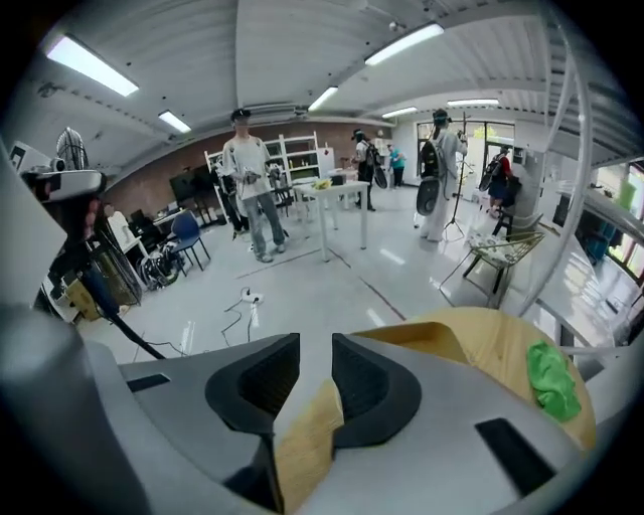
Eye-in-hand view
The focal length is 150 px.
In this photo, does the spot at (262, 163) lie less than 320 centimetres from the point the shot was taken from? yes
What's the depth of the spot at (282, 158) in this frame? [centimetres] About 360.4 centimetres from the camera.
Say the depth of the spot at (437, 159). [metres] It's 1.282 metres away.
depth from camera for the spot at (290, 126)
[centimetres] 353.2 centimetres.
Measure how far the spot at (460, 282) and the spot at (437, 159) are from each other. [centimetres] I'd say 134.3 centimetres.
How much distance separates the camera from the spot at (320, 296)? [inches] Roughly 51.3 inches.
